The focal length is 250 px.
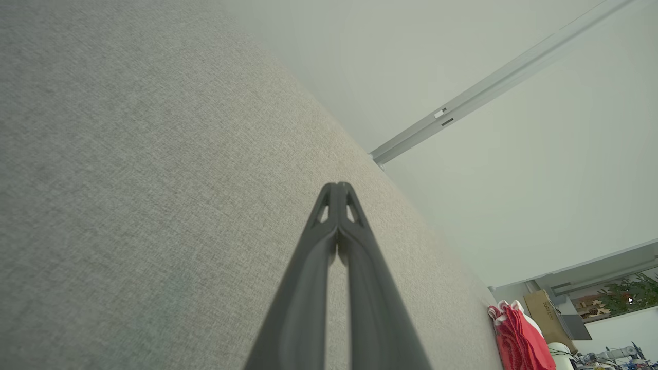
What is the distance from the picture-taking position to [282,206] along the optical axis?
0.721 feet

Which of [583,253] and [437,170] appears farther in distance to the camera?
[583,253]

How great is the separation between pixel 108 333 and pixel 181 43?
236 mm

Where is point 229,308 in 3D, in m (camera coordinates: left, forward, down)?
(0.062, 0.151, 0.082)

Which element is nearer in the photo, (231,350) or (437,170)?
(231,350)

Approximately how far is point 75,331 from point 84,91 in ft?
0.45

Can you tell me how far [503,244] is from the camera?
1.01 meters

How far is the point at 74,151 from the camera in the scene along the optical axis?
0.13 m

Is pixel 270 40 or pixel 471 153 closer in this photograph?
pixel 270 40

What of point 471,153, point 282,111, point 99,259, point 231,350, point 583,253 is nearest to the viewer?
point 99,259

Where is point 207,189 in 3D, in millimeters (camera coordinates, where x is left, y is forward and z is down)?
(87, 176, 10)

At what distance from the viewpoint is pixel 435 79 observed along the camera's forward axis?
657mm

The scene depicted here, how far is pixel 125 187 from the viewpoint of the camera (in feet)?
0.46

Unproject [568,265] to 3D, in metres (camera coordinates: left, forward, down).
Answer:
(-1.017, 1.024, 0.389)

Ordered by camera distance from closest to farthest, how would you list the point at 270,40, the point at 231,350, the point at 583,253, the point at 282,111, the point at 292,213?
the point at 231,350 < the point at 292,213 < the point at 282,111 < the point at 270,40 < the point at 583,253

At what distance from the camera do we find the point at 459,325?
365 millimetres

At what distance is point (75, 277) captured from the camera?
0.358 ft

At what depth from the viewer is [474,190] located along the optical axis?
86.6 centimetres

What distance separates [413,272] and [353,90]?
524 mm

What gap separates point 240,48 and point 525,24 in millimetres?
639

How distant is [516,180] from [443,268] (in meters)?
0.59

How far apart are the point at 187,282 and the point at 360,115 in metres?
0.67

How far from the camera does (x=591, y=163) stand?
2.443 ft
